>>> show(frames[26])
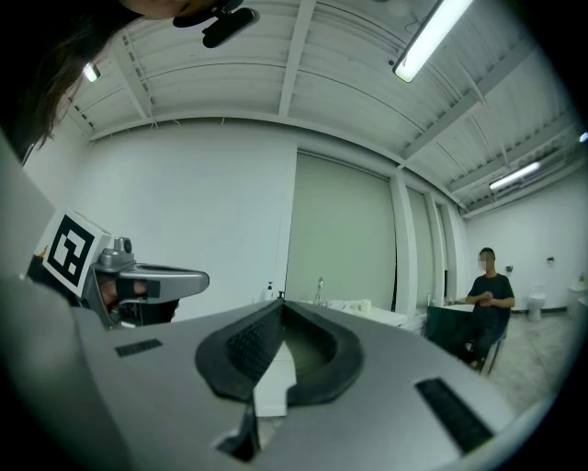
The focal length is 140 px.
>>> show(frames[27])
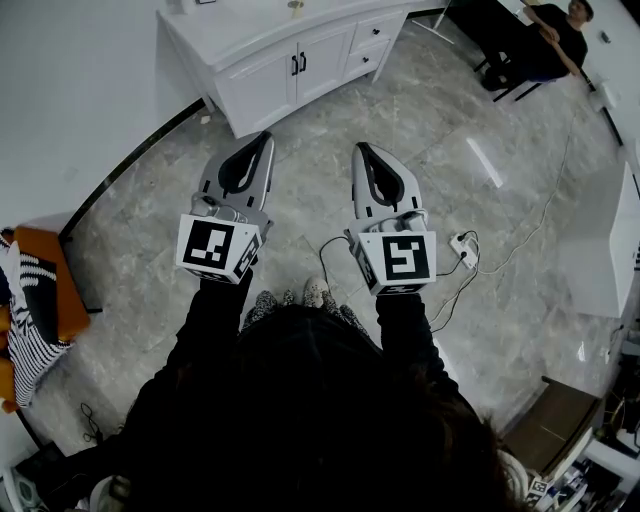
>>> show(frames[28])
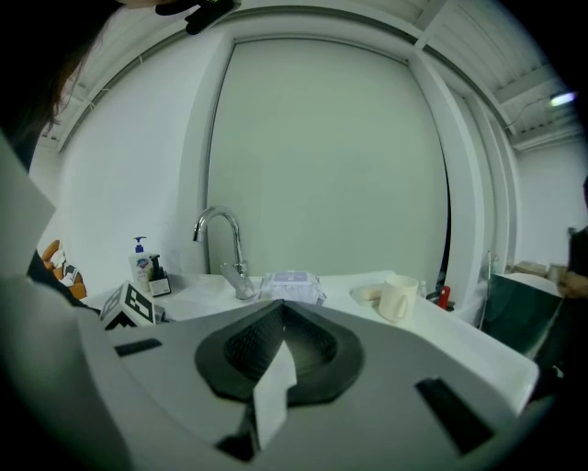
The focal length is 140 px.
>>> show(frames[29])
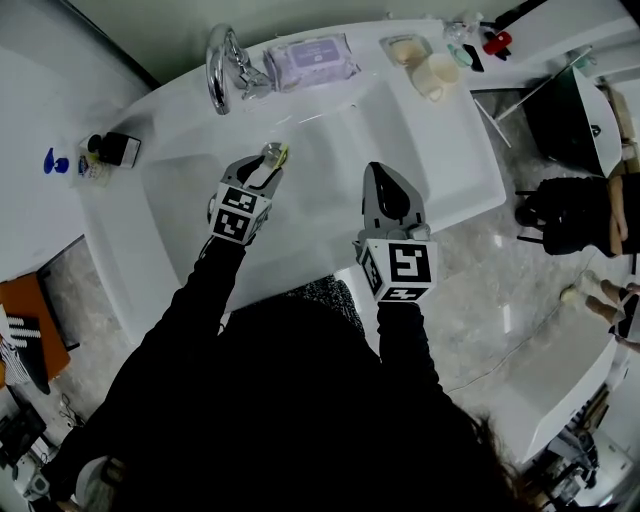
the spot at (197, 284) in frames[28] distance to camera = 1.3 ft
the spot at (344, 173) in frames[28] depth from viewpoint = 1.9 ft
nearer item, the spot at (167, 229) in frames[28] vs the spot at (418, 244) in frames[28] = the spot at (167, 229) in frames[28]
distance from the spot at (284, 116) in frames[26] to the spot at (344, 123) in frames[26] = 2.6 ft
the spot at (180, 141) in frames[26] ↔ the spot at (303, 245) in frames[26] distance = 6.1 ft
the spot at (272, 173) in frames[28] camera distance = 1.9 ft
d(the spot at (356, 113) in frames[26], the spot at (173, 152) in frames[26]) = 7.1 ft
